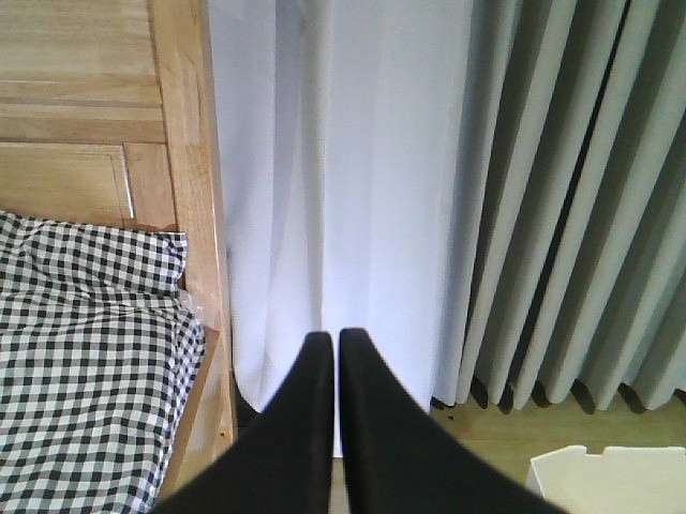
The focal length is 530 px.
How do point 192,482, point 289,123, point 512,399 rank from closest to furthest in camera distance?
point 192,482 < point 289,123 < point 512,399

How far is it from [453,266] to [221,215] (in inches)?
19.88

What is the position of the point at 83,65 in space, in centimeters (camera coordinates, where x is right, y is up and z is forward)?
(-34.2, 23.2, 73.6)

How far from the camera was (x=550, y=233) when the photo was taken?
1.09 meters

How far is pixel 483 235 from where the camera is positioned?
1105mm

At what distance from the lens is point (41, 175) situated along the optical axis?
0.81 metres

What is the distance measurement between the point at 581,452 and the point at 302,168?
582 millimetres

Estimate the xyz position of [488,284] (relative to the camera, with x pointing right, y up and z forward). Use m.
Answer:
(0.335, -0.108, 1.143)

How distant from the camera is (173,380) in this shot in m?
0.69

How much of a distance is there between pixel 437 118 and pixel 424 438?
33.30 inches

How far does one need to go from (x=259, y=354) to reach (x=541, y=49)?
74.3 cm

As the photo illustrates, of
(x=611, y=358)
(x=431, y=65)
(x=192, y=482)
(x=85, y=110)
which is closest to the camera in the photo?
(x=192, y=482)

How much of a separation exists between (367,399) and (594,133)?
102.9 cm

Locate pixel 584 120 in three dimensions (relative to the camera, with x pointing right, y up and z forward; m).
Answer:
(0.458, 0.207, 0.972)

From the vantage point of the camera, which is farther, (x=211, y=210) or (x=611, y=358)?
(x=611, y=358)

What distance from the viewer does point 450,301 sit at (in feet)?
3.78

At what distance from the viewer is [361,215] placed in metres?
0.94

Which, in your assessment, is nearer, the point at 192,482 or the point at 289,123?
the point at 192,482

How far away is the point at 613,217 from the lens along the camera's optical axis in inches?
43.01

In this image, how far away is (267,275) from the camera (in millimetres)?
998

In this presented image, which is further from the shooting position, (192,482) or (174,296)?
(174,296)

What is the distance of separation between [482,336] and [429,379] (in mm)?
224

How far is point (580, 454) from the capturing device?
0.68 meters
